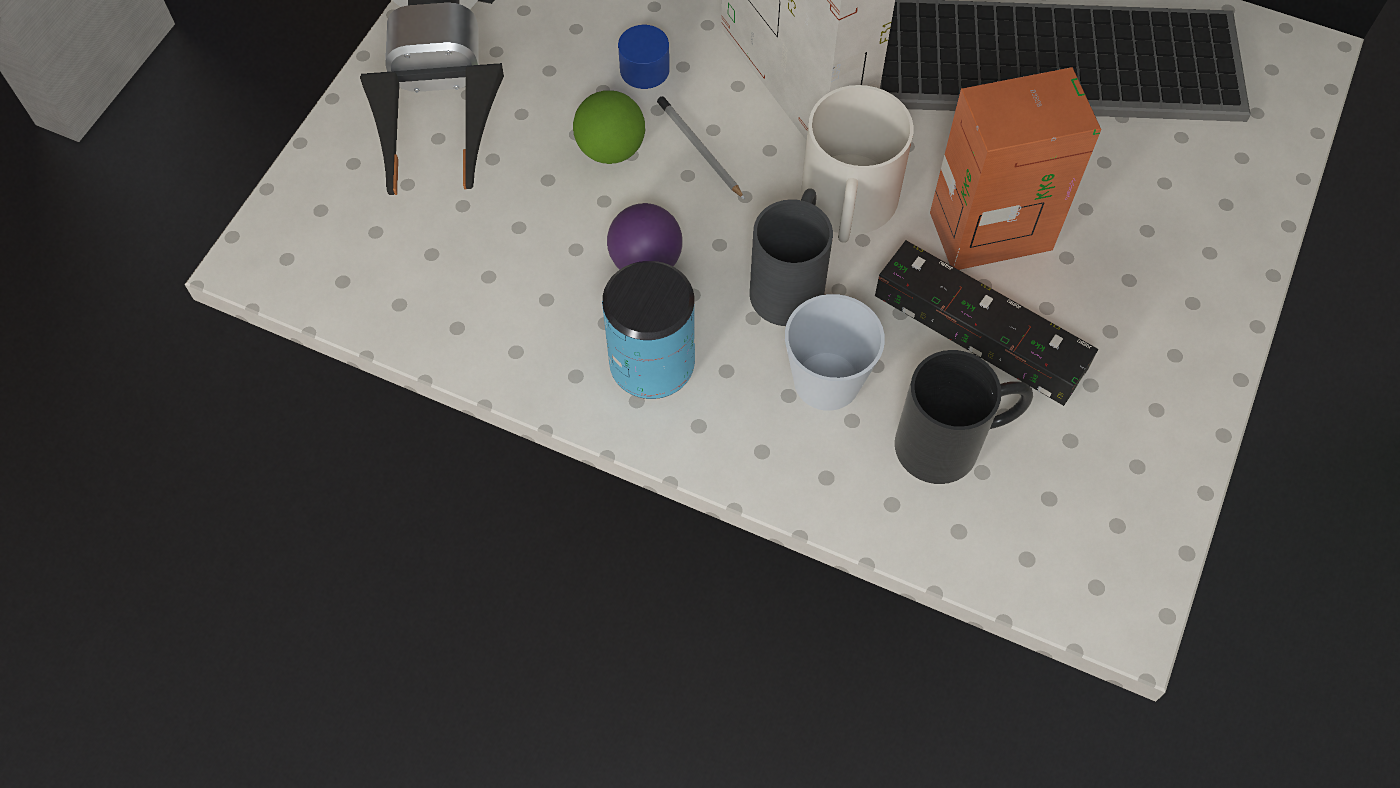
closer to camera: the cylinder seen at column 644, row 56 or the spot at pixel column 665, row 503? Answer in a sentence.
=> Between the cylinder seen at column 644, row 56 and the spot at pixel column 665, row 503, the lens is nearest to the cylinder seen at column 644, row 56.
What's the depth of the keyboard seen at column 1086, row 38 in this frame? Answer in a sentence.
=> In this image, the depth of the keyboard seen at column 1086, row 38 is roughly 4.5 ft.
Range to the ball seen at column 609, row 127? Answer in a sentence.
=> The camera sees the ball seen at column 609, row 127 at a depth of 4.2 ft.
How much farther off is the spot at pixel column 341, row 26 than the spot at pixel column 617, row 585? Answer in a sentence.
=> With the spot at pixel column 617, row 585 set to zero depth, the spot at pixel column 341, row 26 sits at 1.7 ft.
What's the depth of the cup seen at column 832, row 349 in this frame? Answer in a sentence.
=> The distance from the camera to the cup seen at column 832, row 349 comes out to 4.0 ft.
Does the camera see the spot at pixel column 462, row 545 from a shorter distance than the spot at pixel column 103, row 93?
=> Yes.
Let me know whether the spot at pixel column 498, row 96 is farther from the camera than 3 ft.
=> Yes.
